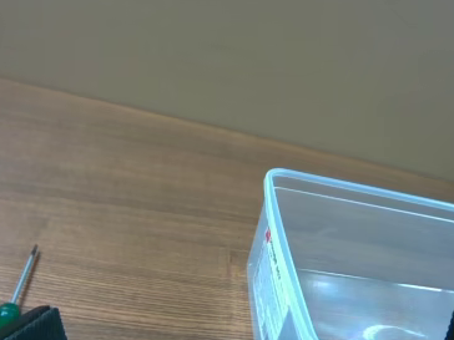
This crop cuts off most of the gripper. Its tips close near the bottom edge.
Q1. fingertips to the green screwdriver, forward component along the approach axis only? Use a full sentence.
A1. The axial distance from the jaws to the green screwdriver is 125 mm.

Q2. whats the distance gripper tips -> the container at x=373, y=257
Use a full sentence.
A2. The gap between the jaw tips and the container is about 318 mm.

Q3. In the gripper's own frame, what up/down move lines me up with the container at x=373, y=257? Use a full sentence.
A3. The up/down move of the end effector in its own frame that lines it up with the container at x=373, y=257 is 164 mm down.

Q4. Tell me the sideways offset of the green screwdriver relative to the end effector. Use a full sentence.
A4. In the left-right direction, the green screwdriver is displaced from the claw by 162 mm to the left.

